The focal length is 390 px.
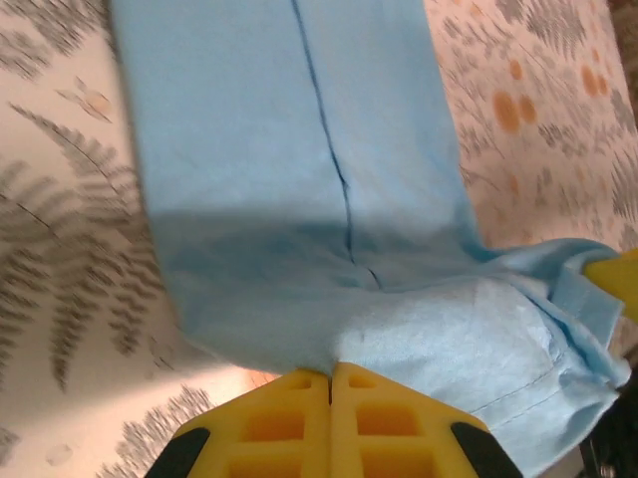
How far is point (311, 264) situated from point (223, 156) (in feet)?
0.21

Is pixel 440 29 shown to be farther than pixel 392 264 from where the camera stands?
Yes

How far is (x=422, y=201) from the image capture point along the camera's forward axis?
0.25 m

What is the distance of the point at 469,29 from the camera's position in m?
0.32

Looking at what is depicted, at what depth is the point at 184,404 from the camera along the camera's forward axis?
0.510 ft

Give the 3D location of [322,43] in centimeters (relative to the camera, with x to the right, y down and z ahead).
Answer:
(0.0, -11.3, 22.2)

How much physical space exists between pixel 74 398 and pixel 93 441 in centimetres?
1.7

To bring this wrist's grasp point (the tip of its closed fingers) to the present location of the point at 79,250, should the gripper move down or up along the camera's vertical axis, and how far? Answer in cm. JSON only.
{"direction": "up", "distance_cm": 3.0}

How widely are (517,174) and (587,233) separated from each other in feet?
0.43

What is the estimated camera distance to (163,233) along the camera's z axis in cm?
16.0

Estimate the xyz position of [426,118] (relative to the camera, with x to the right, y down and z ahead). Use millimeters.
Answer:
(71, -83, 263)

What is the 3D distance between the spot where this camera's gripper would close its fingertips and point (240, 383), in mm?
90

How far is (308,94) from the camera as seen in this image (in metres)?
0.21

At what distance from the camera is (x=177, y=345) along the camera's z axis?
0.16m

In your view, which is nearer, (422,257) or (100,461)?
(100,461)

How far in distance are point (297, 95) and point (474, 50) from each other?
0.20m

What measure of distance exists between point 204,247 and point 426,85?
0.19 metres

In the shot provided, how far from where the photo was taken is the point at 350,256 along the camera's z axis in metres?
0.21

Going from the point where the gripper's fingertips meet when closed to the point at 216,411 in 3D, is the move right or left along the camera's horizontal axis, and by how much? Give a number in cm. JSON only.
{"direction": "left", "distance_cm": 2.1}

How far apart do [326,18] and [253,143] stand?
0.10m

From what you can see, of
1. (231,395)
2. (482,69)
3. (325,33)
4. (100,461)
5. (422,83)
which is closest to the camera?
(100,461)

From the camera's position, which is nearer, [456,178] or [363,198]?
[363,198]

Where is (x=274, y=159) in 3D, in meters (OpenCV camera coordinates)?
(-0.024, -0.040, 0.193)

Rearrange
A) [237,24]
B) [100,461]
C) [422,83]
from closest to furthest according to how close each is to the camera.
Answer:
1. [100,461]
2. [237,24]
3. [422,83]

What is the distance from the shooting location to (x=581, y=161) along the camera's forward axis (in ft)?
1.36

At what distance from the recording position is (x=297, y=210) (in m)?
0.20

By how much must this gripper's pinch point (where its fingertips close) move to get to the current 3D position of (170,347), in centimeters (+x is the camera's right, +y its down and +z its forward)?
(-6.3, 0.9, 6.2)
